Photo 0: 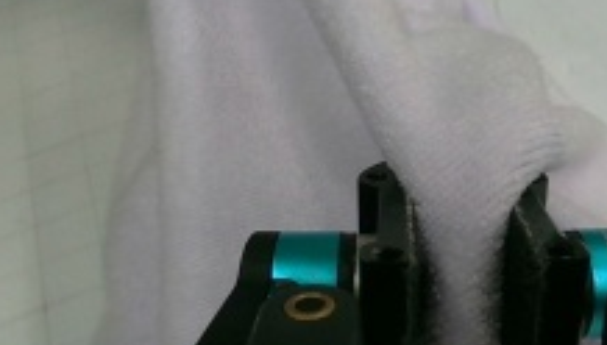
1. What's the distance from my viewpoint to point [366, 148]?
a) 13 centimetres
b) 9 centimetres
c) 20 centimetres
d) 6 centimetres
a
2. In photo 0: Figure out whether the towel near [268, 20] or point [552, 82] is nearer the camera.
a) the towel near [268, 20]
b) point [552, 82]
a
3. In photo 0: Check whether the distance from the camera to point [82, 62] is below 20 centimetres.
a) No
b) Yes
a
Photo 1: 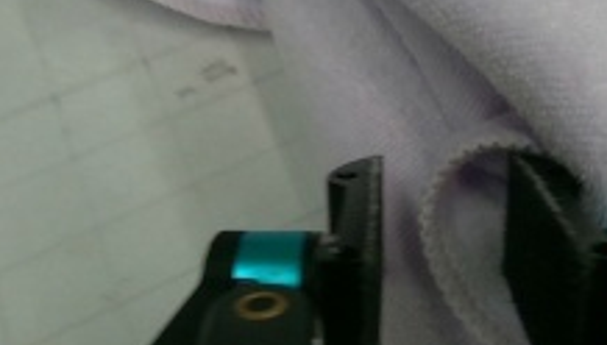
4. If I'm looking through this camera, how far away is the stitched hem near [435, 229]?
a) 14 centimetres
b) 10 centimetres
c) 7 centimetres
b
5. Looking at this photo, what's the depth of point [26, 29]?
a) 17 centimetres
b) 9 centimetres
a
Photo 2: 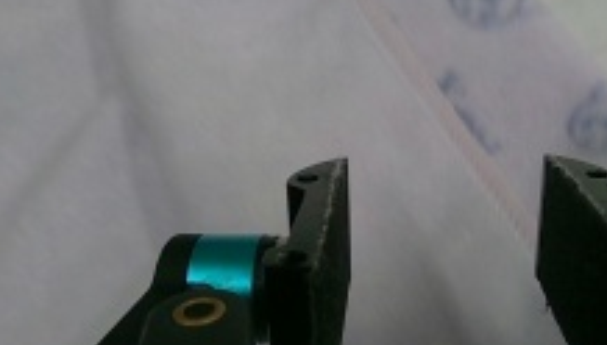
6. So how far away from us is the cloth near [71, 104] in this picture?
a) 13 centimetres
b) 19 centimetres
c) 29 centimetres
b
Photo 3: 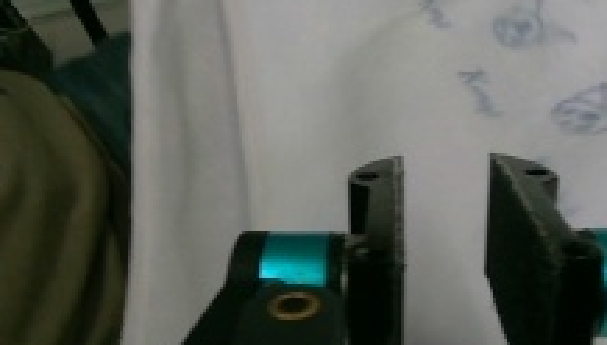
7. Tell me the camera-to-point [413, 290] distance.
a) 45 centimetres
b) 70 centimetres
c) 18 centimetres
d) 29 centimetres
c
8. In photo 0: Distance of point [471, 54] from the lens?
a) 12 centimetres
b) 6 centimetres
a
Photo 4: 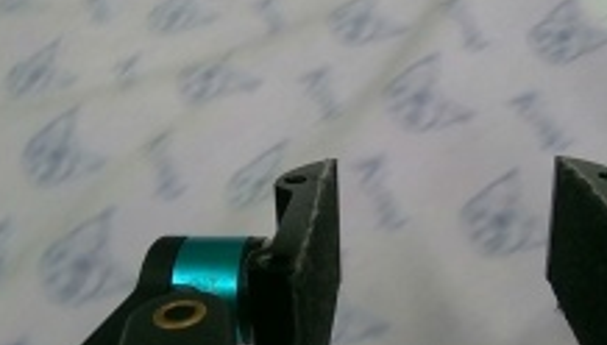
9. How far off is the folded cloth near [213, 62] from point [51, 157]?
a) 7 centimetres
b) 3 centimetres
a
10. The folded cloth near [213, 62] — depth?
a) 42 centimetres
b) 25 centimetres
b
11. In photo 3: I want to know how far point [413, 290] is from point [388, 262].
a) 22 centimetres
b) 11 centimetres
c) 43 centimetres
b
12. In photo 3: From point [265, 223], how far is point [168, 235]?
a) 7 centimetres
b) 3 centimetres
b
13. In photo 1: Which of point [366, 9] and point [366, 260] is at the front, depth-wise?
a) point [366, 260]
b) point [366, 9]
a
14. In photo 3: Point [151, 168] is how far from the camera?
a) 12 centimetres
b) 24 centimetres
b
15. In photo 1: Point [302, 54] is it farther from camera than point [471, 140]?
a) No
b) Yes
b
